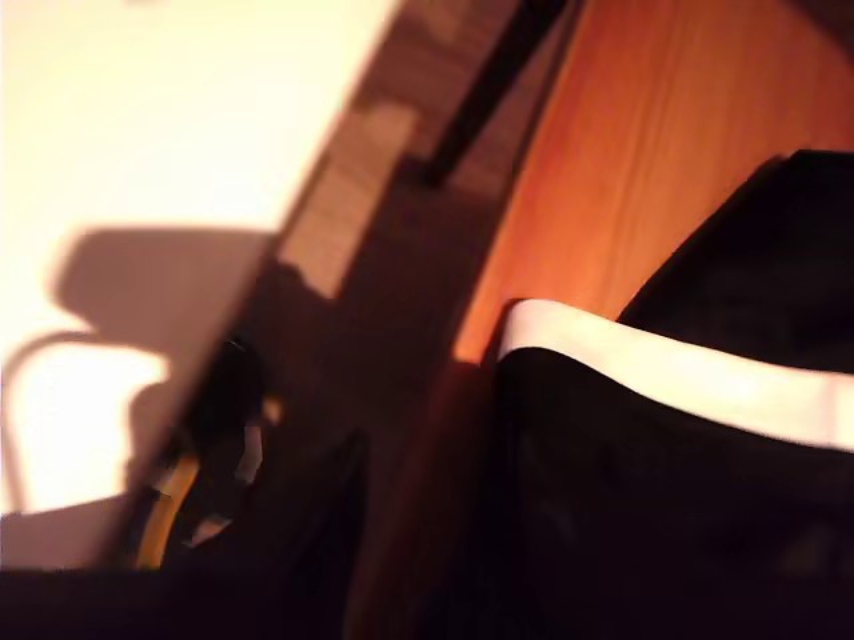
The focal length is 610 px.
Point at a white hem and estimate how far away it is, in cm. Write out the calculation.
Location: (667, 367)
Endpoints: (674, 406), (690, 344)
Apparent size = √((690 - 674)² + (406 - 344)²) = 64 px
Physical size ≈ 2.6 cm
Depth = focal length × physical size / apparent size = 610 × 2.6 / 64 = 24.8 cm
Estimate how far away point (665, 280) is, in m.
0.26
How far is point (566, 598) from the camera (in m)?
0.10
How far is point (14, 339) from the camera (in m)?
0.17
